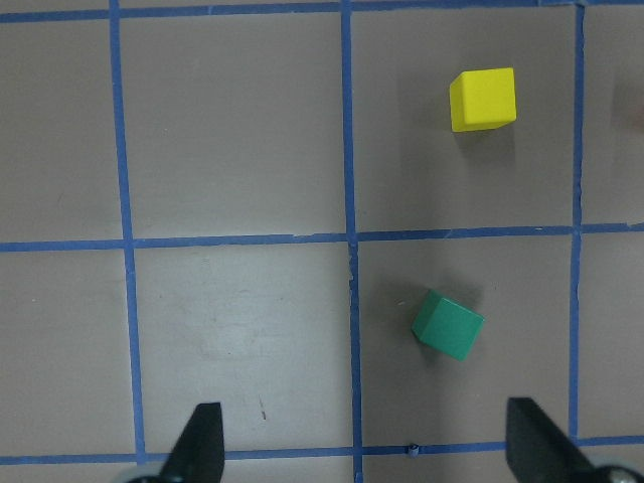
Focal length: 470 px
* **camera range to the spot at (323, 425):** 51 cm
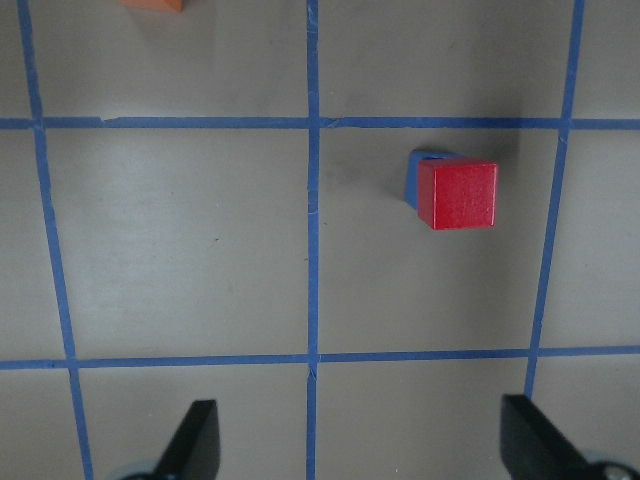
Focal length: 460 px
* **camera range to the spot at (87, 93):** 41 cm
